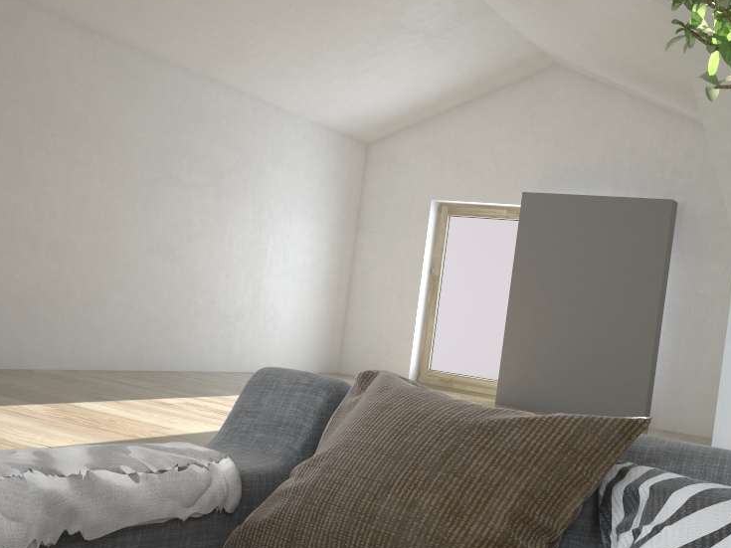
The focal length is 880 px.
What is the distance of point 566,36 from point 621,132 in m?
1.75

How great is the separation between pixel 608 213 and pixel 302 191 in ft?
10.9

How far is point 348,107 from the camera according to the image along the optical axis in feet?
31.9

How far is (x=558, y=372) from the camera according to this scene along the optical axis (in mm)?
8769

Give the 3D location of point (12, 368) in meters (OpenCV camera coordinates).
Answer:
(-2.72, 0.74, 7.19)

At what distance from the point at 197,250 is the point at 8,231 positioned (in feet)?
6.33

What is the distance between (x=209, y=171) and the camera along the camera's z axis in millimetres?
8723

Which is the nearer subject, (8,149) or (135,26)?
(8,149)

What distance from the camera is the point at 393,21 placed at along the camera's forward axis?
8.13 meters

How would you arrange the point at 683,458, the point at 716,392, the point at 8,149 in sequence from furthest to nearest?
the point at 716,392 > the point at 8,149 > the point at 683,458

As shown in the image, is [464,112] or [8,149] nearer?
[8,149]

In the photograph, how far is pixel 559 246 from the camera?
8.91 meters

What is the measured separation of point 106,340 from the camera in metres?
7.90

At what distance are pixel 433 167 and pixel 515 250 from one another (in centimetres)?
163

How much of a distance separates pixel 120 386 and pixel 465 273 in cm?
447

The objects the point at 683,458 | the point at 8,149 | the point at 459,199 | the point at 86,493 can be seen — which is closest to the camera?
the point at 86,493

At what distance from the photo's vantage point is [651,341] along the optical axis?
8.26m

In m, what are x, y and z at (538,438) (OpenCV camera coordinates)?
(0.24, 0.23, 1.19)

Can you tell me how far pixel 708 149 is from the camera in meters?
8.46

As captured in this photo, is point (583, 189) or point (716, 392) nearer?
point (716, 392)

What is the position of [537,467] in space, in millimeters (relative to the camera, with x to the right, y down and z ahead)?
(231, 261, 1158)

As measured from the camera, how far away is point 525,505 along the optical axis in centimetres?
113

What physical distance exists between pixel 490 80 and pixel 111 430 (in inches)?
244
